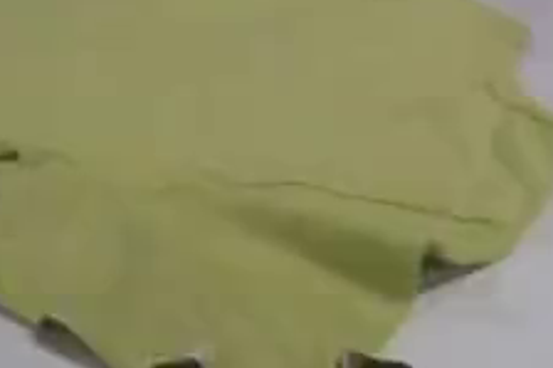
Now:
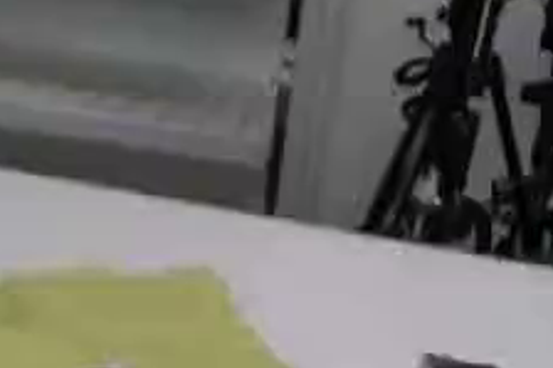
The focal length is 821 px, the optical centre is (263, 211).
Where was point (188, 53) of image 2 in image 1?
out of view
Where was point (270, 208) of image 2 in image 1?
out of view
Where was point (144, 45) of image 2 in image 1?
out of view
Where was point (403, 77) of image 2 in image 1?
out of view
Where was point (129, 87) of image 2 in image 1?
out of view
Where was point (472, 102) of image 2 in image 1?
out of view
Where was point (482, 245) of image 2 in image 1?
out of view
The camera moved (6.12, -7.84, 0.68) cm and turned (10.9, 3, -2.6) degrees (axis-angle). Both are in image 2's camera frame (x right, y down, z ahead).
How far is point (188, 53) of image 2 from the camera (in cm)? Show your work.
In image 1: out of view, so can't triangulate
Estimated depth ≈ 151.2 cm
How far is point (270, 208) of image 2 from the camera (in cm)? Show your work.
In image 1: out of view, so can't triangulate
Estimated depth ≈ 108.9 cm
